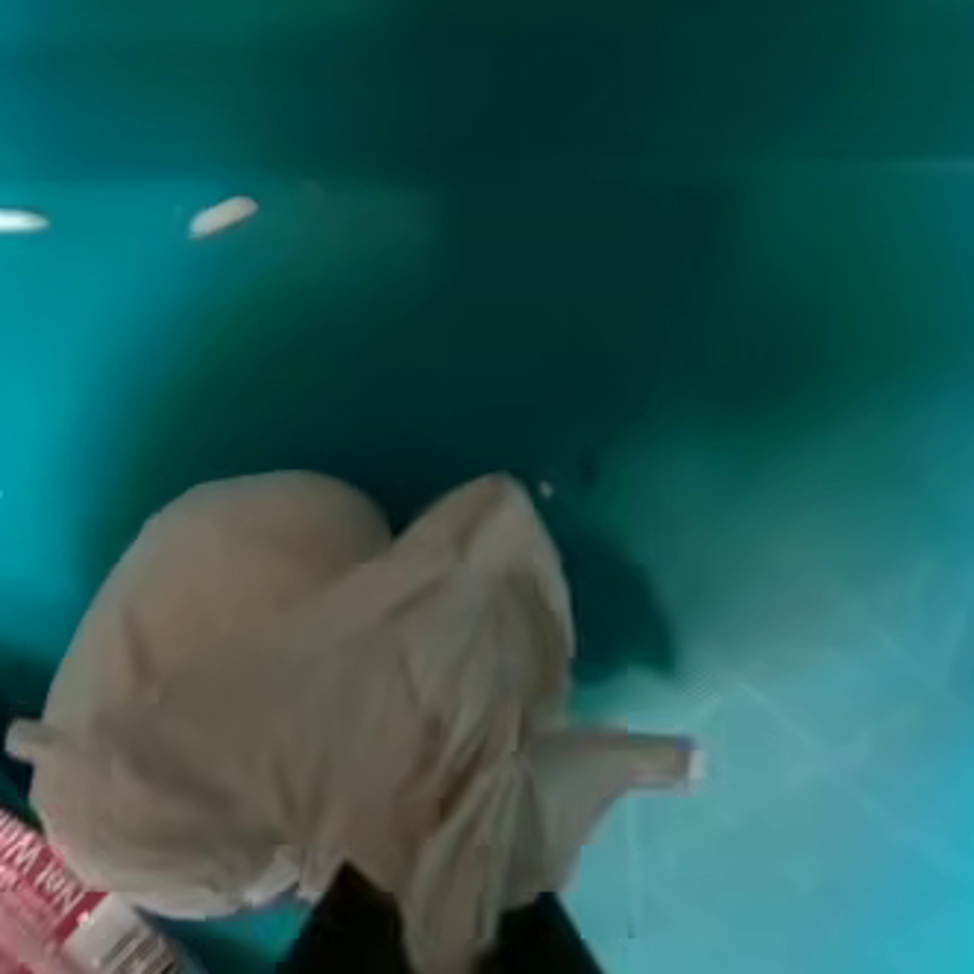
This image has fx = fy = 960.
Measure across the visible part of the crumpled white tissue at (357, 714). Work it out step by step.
True size ≈ 5.3 cm
Edges: (163, 914), (542, 526)
Size in pixels = √((542 − 163)² + (914 − 526)²) = 542 px
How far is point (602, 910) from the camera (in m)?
0.115
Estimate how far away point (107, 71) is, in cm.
7.5
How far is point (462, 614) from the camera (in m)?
0.085
